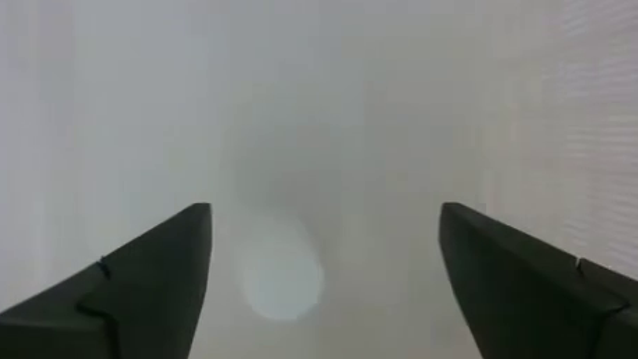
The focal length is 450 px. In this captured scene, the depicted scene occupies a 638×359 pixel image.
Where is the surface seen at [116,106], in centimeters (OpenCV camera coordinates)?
(-10.6, -3.8, 22.9)

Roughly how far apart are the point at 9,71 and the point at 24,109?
22mm

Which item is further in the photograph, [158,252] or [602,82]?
[602,82]

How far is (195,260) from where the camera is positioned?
90 millimetres

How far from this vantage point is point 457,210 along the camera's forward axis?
105 mm

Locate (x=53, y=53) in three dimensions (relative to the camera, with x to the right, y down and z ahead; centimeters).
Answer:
(-14.1, -6.7, 22.8)

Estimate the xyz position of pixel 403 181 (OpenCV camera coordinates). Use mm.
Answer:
(43, 1, 238)

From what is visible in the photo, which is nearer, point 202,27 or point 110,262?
point 110,262

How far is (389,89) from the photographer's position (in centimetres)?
23.6

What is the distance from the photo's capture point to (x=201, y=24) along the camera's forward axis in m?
0.23

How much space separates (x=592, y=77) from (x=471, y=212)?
14.2 centimetres

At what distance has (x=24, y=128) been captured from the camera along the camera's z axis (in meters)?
0.23

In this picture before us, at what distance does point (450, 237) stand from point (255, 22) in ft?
0.55

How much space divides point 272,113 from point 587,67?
148 millimetres

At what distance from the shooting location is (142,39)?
22.6 centimetres

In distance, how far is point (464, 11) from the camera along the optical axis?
9.29 inches

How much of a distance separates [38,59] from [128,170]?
77mm

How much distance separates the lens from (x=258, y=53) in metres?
0.23

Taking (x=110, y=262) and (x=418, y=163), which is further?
(x=418, y=163)

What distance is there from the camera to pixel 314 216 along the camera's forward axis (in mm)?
237
